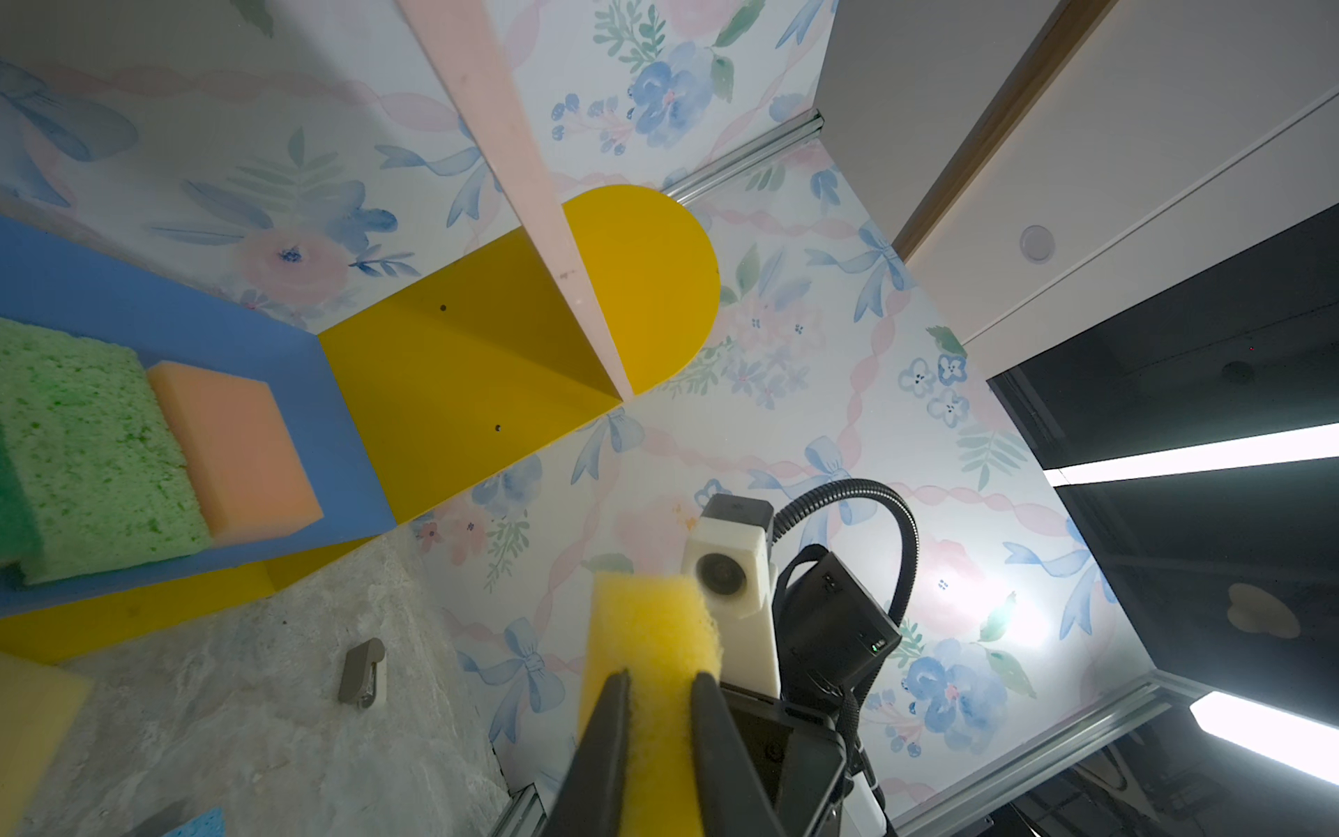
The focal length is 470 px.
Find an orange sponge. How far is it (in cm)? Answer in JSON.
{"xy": [220, 411], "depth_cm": 28.7}
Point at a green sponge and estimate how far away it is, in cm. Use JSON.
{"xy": [104, 510], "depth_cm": 21.6}
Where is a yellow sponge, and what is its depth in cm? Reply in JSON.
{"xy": [653, 629], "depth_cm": 9.4}
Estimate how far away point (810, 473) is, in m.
0.77
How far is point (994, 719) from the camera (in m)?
0.71
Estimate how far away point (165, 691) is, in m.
0.35
